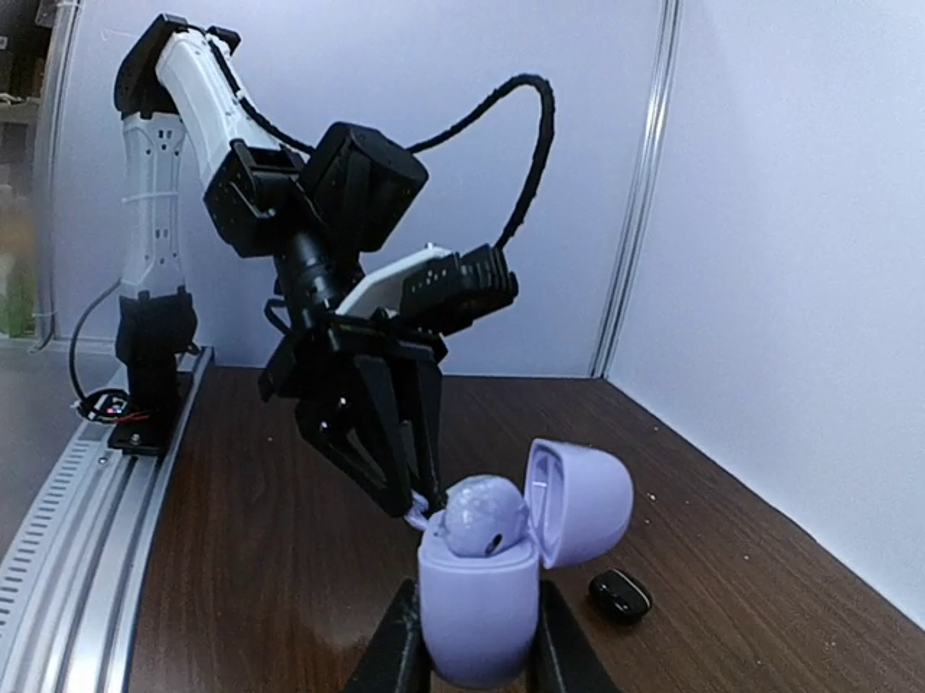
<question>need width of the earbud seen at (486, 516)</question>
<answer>approx. 14 mm</answer>
